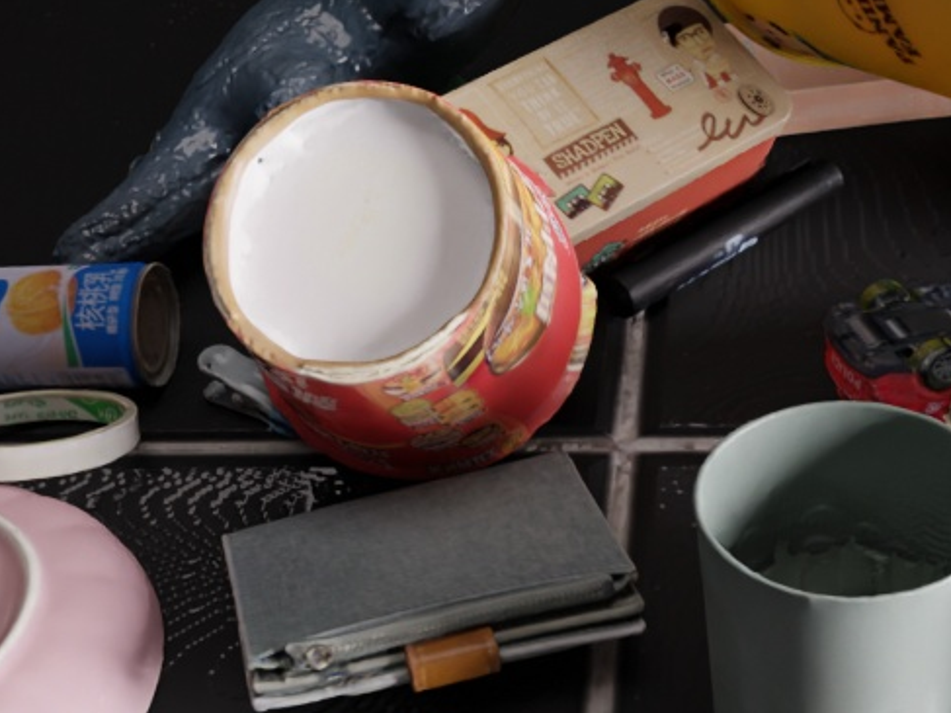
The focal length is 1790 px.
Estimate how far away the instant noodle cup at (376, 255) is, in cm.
65.4
